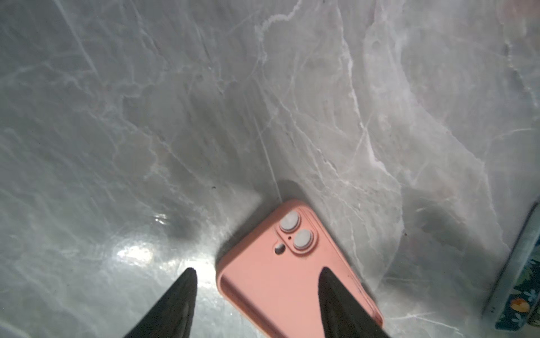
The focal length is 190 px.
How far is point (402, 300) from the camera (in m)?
0.178
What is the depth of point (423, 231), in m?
0.169
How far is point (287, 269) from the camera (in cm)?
13.3
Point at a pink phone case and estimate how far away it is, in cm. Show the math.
Pixel: (269, 283)
Edge pixels: (250, 320), (344, 257)
Size in pixels = sqrt((344 - 250)^2 + (320 - 257)^2) = 113 px
Real size: about 8.0 cm
Depth = focal length * real size / size in pixels = 190 * 8.0 / 113 = 13.5 cm
